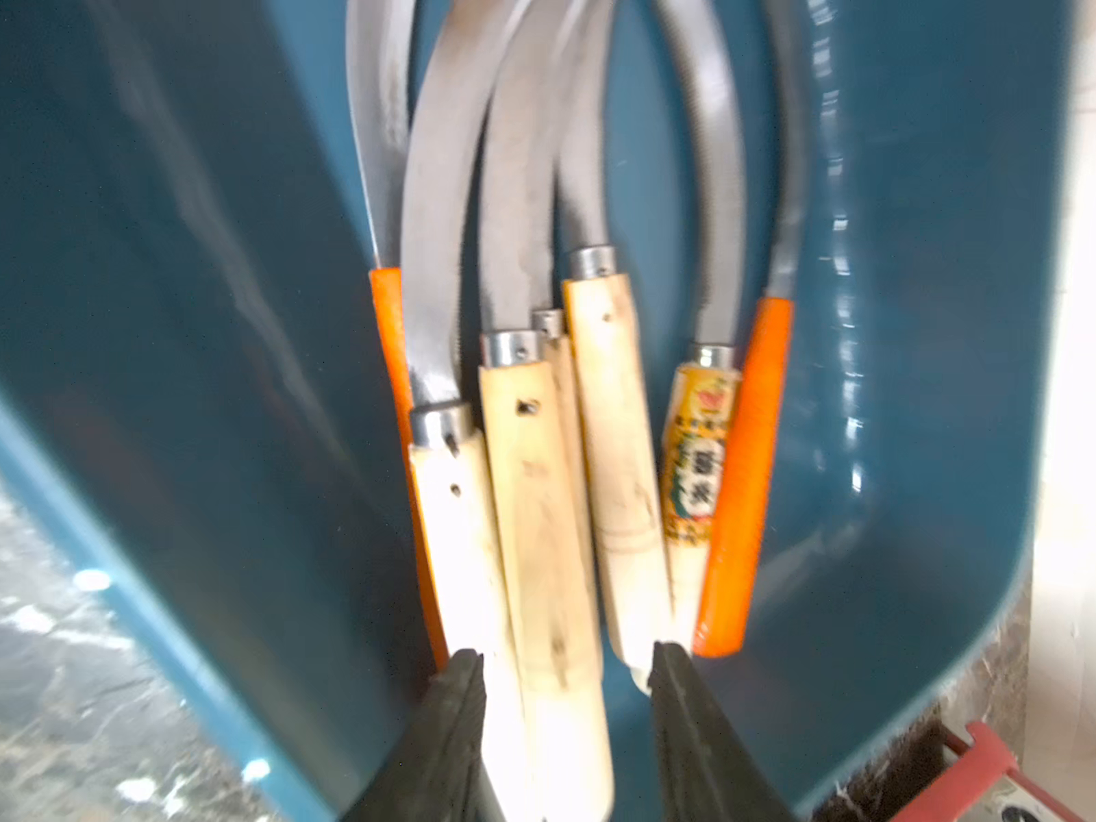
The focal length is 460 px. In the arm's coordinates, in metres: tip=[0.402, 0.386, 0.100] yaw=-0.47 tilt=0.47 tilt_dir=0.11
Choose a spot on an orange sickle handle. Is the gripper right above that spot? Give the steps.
Orange sickle handle: at (749, 446)
Where the gripper would land: (524, 587)
Error right in the picture ≈ 0.105 m
Error up in the picture ≈ 0.016 m
Picture right, in the arm's axes = (cos(yaw), sin(yaw)) = (cos(-0.47), sin(-0.47)) = (0.892, -0.453)
Picture up, in the arm's axes = (-sin(yaw), cos(yaw)) = (0.453, 0.892)
Move = error right × picture right + error up × picture up = 0.105 × (0.892, -0.453) + 0.016 × (0.453, 0.892) = (0.101, -0.033) m
New position = tip + move = (0.402, 0.386) + (0.101, -0.033) = (0.503, 0.353) m
Length of the move = √(0.101² + (-0.033)²) = 0.106 m
Lined up (within 0.02 m)? 0.106 ≥ 0.02, so no
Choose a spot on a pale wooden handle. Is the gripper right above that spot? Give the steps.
Pale wooden handle: at (599, 301)
Where the gripper would land: (524, 587)
Error right in the picture ≈ 0.030 m
Error up in the picture ≈ 0.070 m
Picture right, in the arm's axes = (cos(yaw), sin(yaw)) = (cos(-0.47), sin(-0.47)) = (0.892, -0.453)
Picture up, in the arm's axes = (-sin(yaw), cos(yaw)) = (0.453, 0.892)
Move = error right × picture right + error up × picture up = 0.030 × (0.892, -0.453) + 0.070 × (0.453, 0.892) = (0.058, 0.049) m
New position = tip + move = (0.402, 0.386) + (0.058, 0.049) = (0.460, 0.435) m
Length of the move = √(0.058² + 0.049²) = 0.076 m
Lined up (within 0.02 m)? 0.076 ≥ 0.02, so no
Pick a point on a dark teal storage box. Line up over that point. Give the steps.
Dark teal storage box: at (146, 335)
Where the gripper would land: (524, 587)
Error right in the picture ≈ -0.073 m
Error up in the picture ≈ 0.063 m
Picture right, in the arm's axes = (cos(yaw), sin(yaw)) = (cos(-0.47), sin(-0.47)) = (0.892, -0.453)
Picture up, in the arm's axes = (-sin(yaw), cos(yaw)) = (0.453, 0.892)
Move = error right × picture right + error up × picture up = -0.073 × (0.892, -0.453) + 0.063 × (0.453, 0.892) = (-0.037, 0.089) m
New position = tip + move = (0.402, 0.386) + (-0.037, 0.089) = (0.365, 0.475) m
Length of the move = √((-0.037)² + 0.089²) = 0.096 m
Lined up before the move (within 0.02 m)? 0.096 ≥ 0.02, so no
